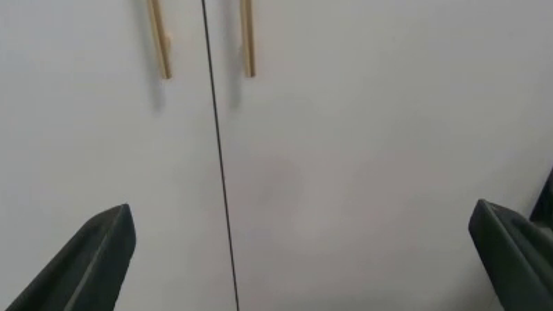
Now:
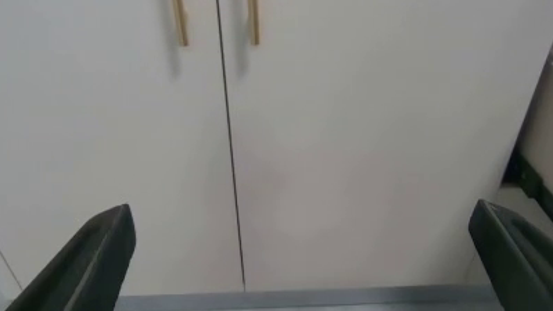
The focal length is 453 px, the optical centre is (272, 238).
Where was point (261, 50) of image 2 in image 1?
[258, 81]
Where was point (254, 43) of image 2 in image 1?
[249, 75]
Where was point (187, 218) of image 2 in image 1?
[176, 260]
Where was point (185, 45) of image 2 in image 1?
[167, 75]
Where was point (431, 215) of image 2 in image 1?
[448, 256]
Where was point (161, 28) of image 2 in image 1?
[140, 55]
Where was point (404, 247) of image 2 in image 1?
[416, 288]
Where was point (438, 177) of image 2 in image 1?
[458, 215]
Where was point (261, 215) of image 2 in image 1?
[258, 257]
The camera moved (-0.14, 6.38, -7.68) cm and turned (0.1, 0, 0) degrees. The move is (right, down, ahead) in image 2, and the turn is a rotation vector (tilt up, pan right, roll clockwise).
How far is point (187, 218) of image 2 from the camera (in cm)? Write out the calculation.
In image 1: (176, 260)
Lens distortion: small
With the camera's turn undone = (176, 260) rotated by (-0.1, 0, 0) degrees = (176, 261)
Shift in y = 261 − 218 = 43 px
Pixels from centre = 261 − 238 = 23 px
Depth = (focal length × move down − pixels from centre × move ahead) / shift = (453 × 6.38 − 23 × (-7.68)) / 43 = (2890.14 − (-176.64)) / 43 = 3066.78 / 43 = 71.3 cm
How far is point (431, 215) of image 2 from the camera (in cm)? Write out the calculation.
In image 1: (448, 256)
Lens distortion: small
With the camera's turn undone = (448, 256) rotated by (-0.1, 0, 0) degrees = (448, 257)
Shift in y = 257 − 215 = 42 px
Pixels from centre = 257 − 238 = 19 px
Depth = (focal length × move down − pixels from centre × move ahead) / shift = (453 × 6.38 − 19 × (-7.68)) / 42 = (2890.14 − (-145.92)) / 42 = 3036.06 / 42 = 72.3 cm
